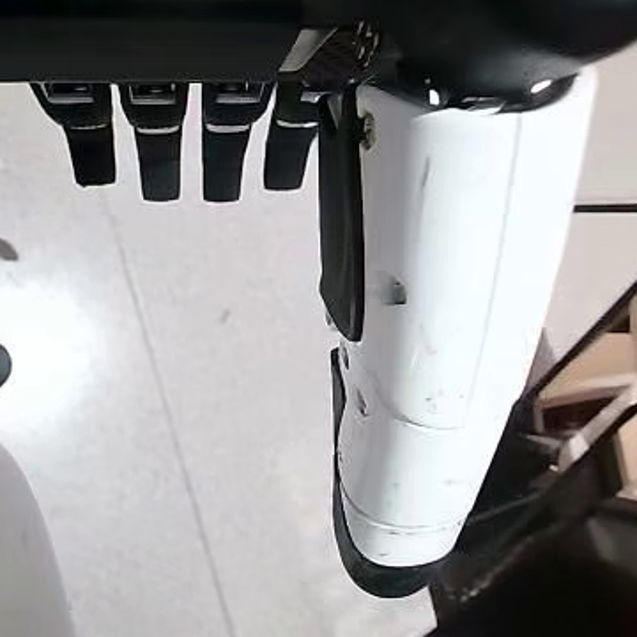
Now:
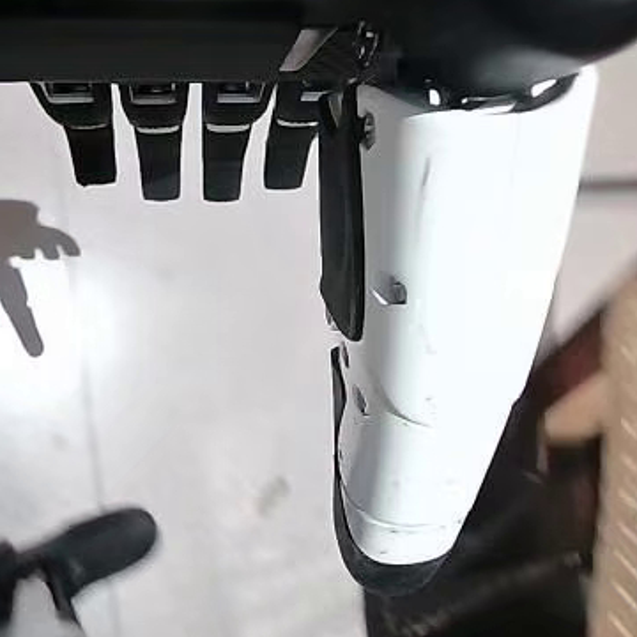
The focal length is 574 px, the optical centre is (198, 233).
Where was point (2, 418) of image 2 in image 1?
[109, 472]
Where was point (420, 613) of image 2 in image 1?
[471, 579]
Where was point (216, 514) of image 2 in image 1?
[298, 525]
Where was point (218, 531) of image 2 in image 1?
[302, 541]
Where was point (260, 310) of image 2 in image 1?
[316, 334]
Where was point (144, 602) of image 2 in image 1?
[247, 616]
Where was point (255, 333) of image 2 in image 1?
[314, 356]
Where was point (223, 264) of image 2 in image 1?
[280, 297]
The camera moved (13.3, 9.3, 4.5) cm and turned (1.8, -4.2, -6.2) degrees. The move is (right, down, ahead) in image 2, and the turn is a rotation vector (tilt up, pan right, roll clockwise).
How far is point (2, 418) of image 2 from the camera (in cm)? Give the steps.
In image 1: (109, 472)
Lens distortion: small
With the camera's turn undone = (109, 472) rotated by (-1.8, 4.2, 6.2) degrees = (124, 482)
Disparity in x = 124 - 2 = 122 px
Pixels from centre = 124 - 198 = -74 px
Depth = (focal length × move right - pixels from centre × move ahead) / disparity = (574 × 13.3 - (-74) × 4.5) / 122 = (7634.2 - (-333)) / 122 = 7967.2 / 122 = 65.3 cm
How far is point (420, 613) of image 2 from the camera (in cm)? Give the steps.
In image 1: (471, 579)
Lens distortion: small
With the camera's turn undone = (471, 579) rotated by (-1.8, 4.2, 6.2) degrees = (488, 649)
Disparity in x = 488 - 420 = 68 px
Pixels from centre = 488 - 198 = 290 px
Depth = (focal length × move right - pixels from centre × move ahead) / disparity = (574 × 13.3 - 290 × 4.5) / 68 = (7634.2 - 1305) / 68 = 6329.2 / 68 = 93.1 cm
